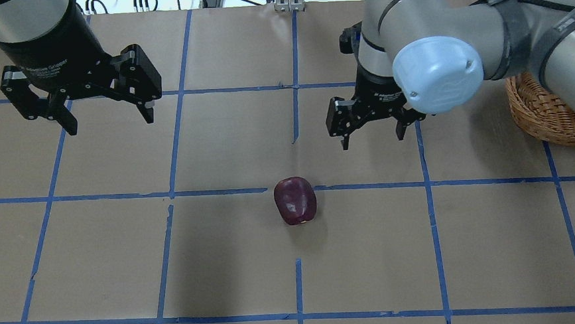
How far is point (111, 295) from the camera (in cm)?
82.1
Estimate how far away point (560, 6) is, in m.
0.431
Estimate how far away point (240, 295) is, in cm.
80.4
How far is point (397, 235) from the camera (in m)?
0.834
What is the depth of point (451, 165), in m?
0.886
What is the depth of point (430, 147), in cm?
90.4
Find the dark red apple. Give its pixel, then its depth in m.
(294, 197), 0.802 m
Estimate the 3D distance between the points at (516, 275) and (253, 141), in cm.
54.4
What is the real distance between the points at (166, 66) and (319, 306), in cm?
62.1
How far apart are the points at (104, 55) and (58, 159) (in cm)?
57.3
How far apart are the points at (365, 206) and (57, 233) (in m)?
0.580
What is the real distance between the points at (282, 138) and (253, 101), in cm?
10.9
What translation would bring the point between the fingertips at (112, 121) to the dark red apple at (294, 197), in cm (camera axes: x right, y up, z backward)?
22.0, -9.1, -25.4
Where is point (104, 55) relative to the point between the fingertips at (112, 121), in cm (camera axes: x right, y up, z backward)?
2.9, 4.8, 9.8
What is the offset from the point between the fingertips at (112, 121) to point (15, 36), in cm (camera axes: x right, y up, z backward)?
-1.1, 3.9, 17.6
